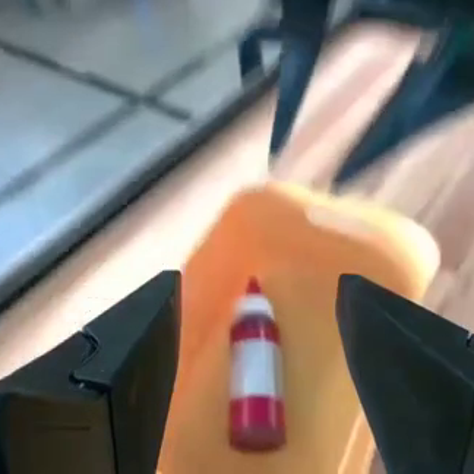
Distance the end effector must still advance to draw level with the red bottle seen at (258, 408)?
Only counting the approach direction, the red bottle seen at (258, 408) is forward of the fingertip plane by 12.4 cm.

